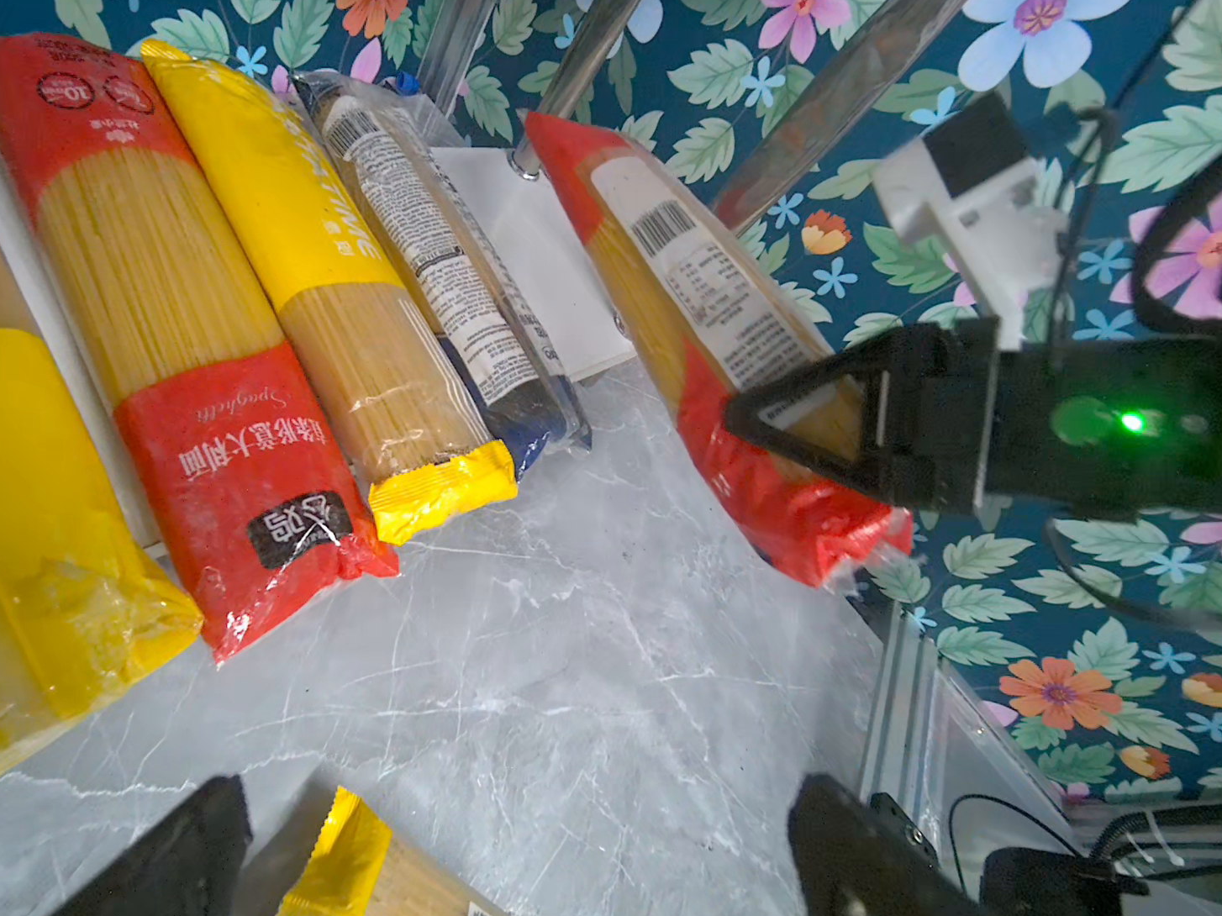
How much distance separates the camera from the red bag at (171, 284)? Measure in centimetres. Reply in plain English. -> In this image, the depth of the red bag at (171, 284) is roughly 23.6 centimetres.
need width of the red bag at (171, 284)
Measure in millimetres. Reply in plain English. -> The true width of the red bag at (171, 284) is 76 millimetres.
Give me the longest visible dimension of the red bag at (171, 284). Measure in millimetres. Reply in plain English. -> The longest side of the red bag at (171, 284) is approximately 271 millimetres.
